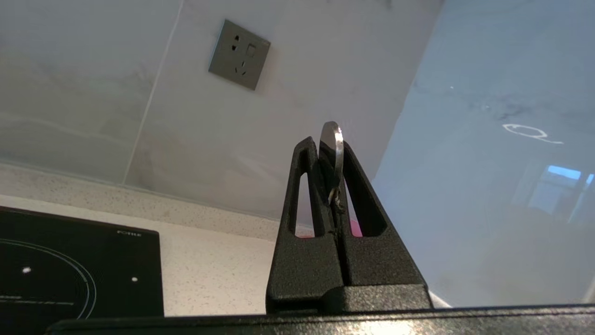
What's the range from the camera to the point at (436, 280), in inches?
23.8
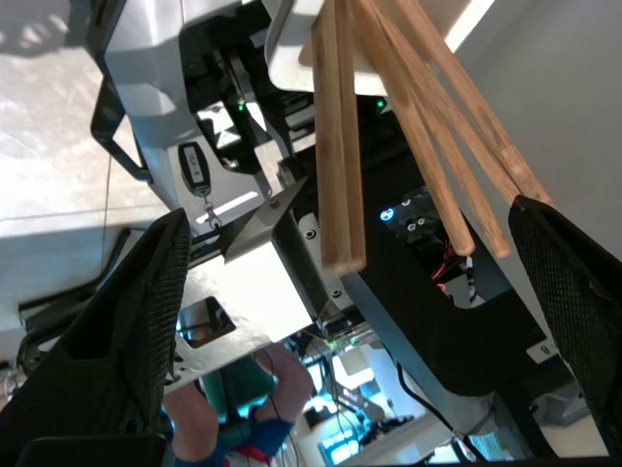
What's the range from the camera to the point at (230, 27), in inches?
18.4
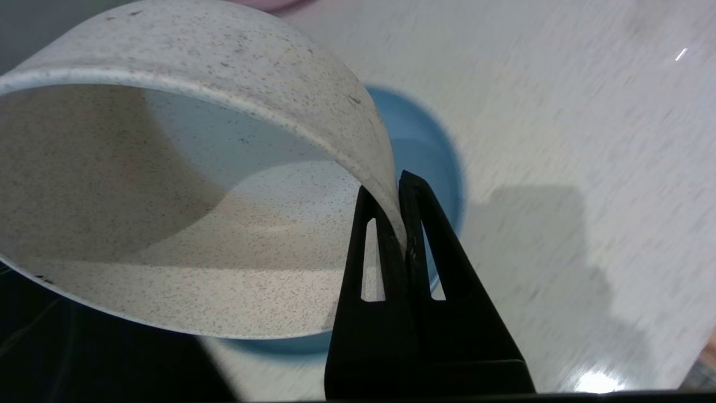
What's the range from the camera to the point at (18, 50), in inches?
17.8
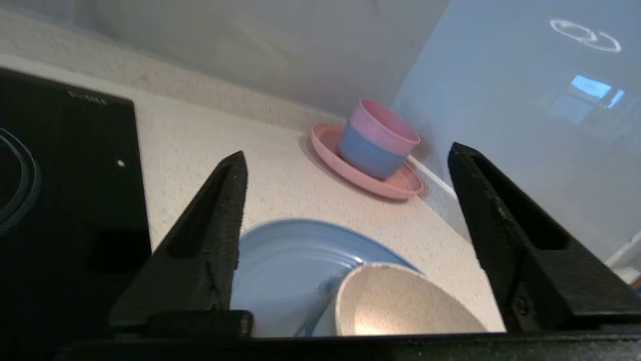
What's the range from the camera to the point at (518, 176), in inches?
20.3
